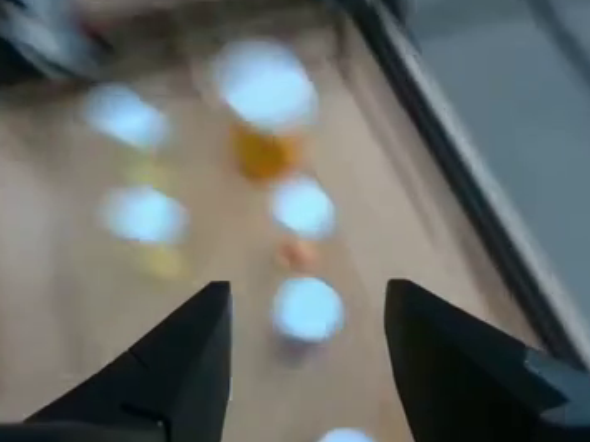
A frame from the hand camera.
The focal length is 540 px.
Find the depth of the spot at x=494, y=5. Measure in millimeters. 1642 mm
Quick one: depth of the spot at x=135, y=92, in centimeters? 30.7 cm
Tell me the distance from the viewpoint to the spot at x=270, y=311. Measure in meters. 0.260 m
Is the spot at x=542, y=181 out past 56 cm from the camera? yes
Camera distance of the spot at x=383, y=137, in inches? 12.0 in
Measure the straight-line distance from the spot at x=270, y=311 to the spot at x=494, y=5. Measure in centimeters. 166.0 cm
